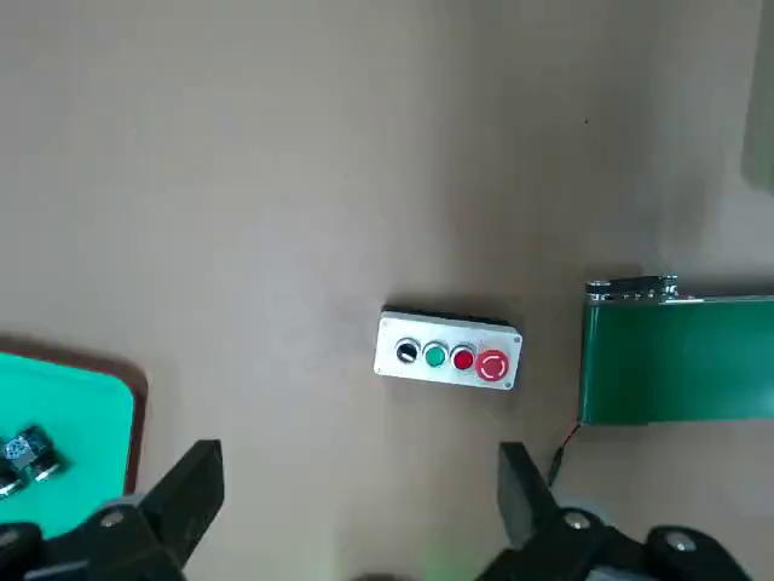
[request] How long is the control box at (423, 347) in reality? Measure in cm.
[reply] 17 cm
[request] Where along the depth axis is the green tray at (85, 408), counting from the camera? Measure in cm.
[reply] 63 cm
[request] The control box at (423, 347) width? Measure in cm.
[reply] 8 cm
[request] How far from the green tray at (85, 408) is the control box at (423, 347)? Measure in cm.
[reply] 47 cm
